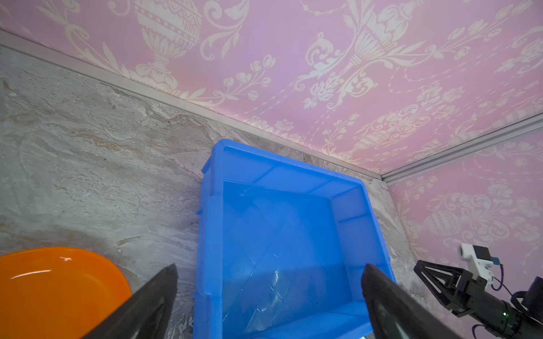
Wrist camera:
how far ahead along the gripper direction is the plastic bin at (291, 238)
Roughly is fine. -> 21 centimeters
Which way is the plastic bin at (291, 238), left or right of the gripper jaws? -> Right
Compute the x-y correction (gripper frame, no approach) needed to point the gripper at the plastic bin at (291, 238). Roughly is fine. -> 5 centimeters right and 19 centimeters down
